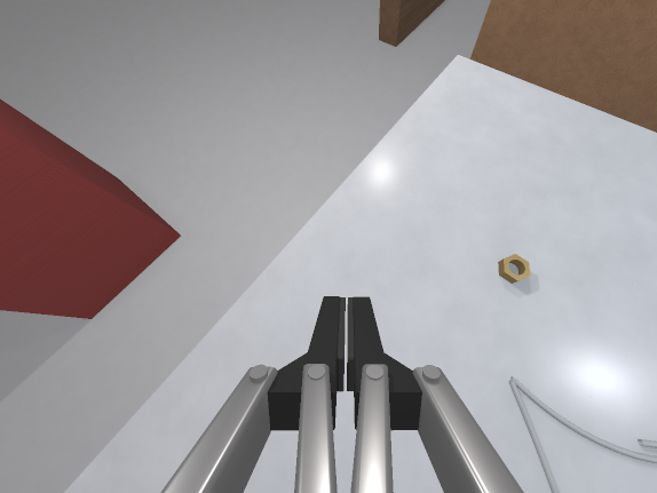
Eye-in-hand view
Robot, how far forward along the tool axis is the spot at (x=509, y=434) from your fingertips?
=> 12.0 centimeters
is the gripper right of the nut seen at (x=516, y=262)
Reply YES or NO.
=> NO
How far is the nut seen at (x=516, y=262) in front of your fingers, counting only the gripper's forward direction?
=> 23.4 centimeters
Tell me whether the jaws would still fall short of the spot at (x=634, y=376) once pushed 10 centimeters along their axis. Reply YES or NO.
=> YES
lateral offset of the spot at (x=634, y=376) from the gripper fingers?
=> right 33.0 centimeters
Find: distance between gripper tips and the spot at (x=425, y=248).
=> 29.5 centimeters
